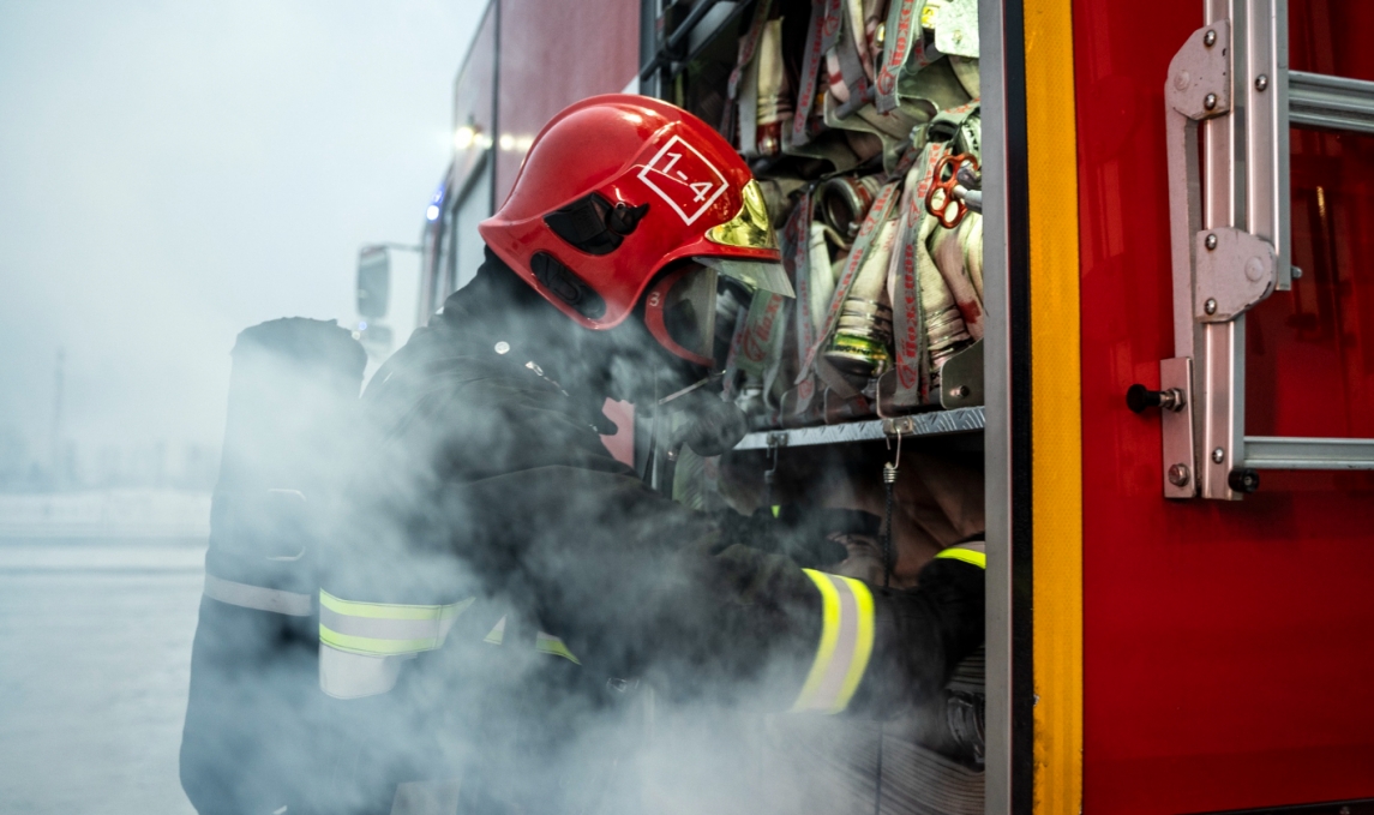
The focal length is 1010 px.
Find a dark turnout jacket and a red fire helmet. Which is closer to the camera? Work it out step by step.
Dark turnout jacket: at (568, 587), depth ≈ 87.6 cm
Red fire helmet: at (629, 209), depth ≈ 117.6 cm
Comparison: 87.6 < 117.6
Closer: dark turnout jacket
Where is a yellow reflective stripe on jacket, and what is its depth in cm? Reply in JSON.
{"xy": [385, 625], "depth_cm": 93.2}
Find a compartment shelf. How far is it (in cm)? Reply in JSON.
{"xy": [870, 430], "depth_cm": 120.3}
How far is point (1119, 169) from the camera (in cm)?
79.7
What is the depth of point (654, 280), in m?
1.218
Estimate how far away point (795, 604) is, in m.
0.871
